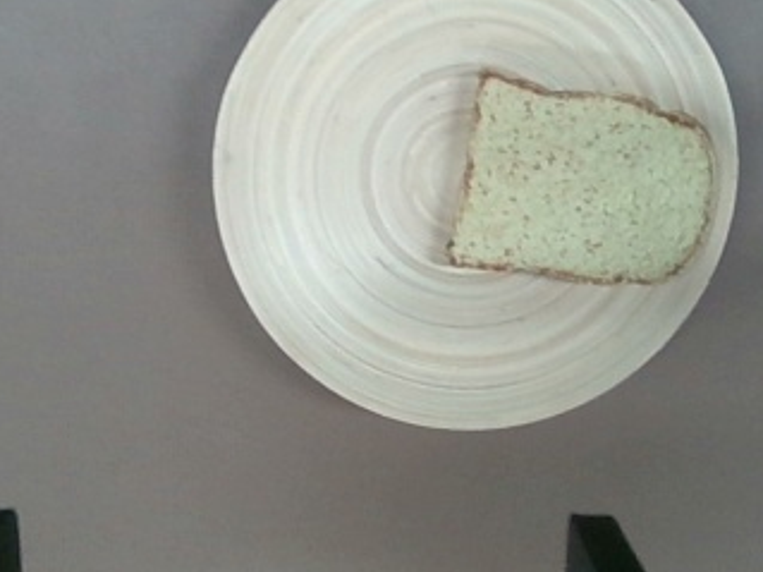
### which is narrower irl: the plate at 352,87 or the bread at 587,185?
bread

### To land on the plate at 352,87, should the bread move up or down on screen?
up

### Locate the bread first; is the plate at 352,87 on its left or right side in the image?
left

